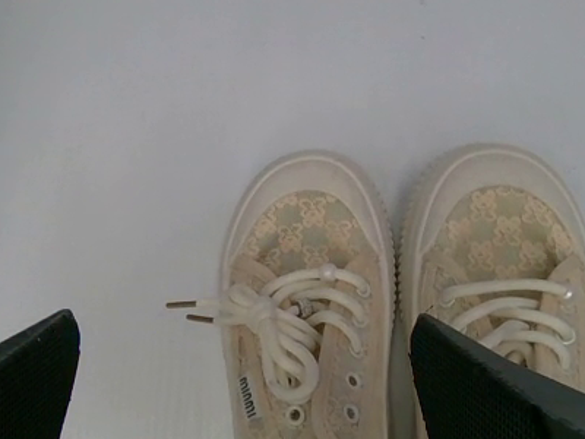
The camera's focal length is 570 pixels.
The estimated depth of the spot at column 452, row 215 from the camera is 0.288 m.
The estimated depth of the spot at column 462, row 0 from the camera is 0.381 m.
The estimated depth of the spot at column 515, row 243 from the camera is 0.291 m.
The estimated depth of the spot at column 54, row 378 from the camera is 0.126 m.
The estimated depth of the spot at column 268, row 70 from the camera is 0.382 m.
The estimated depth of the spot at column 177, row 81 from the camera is 0.387 m.
